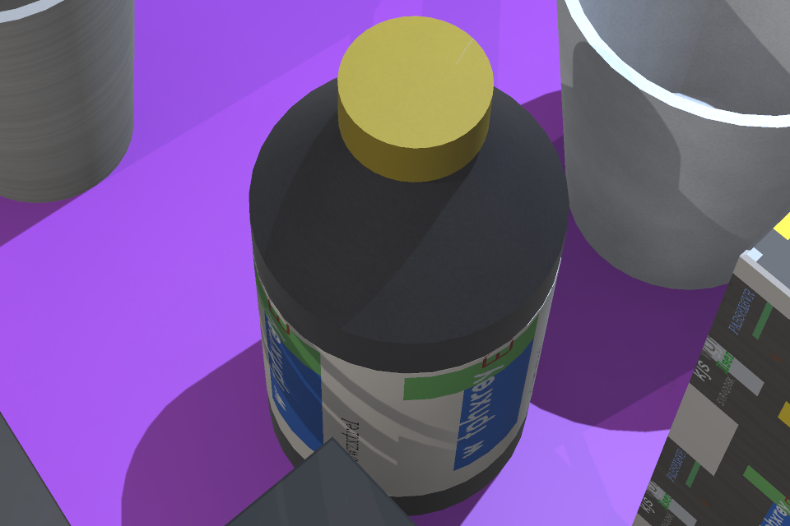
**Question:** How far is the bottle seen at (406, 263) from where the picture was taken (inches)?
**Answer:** 14.9

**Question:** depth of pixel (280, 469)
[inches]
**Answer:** 19.2

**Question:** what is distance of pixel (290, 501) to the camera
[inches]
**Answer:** 15.8

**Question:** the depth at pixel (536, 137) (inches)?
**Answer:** 15.8

